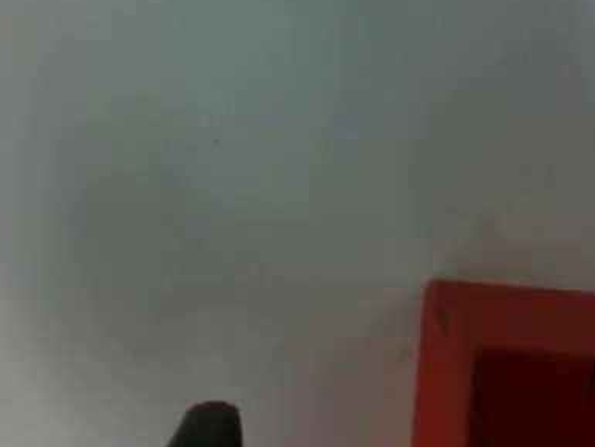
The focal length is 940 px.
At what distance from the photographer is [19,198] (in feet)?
0.56

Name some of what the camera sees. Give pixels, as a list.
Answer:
- red block (577, 421)

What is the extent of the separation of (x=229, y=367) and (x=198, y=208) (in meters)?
0.03

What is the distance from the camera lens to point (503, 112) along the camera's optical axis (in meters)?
0.17

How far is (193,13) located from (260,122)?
0.075 feet

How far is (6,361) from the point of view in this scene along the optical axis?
176 millimetres

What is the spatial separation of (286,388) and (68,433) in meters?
0.04

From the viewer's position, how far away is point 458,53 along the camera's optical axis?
0.553 ft

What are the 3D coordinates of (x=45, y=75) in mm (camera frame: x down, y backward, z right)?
(-27, -168, -45)

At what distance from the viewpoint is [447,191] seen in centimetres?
17.4

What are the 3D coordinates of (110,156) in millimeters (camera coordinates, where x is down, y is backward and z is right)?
(-12, -170, -34)

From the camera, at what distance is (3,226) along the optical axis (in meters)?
0.17

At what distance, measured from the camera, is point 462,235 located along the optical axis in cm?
17.5

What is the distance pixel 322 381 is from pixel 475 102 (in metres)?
0.06

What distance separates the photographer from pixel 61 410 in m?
0.18
